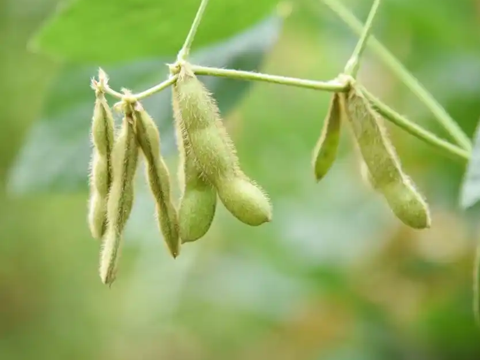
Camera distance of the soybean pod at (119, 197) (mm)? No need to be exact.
286 mm
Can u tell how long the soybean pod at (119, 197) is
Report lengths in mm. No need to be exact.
44 mm
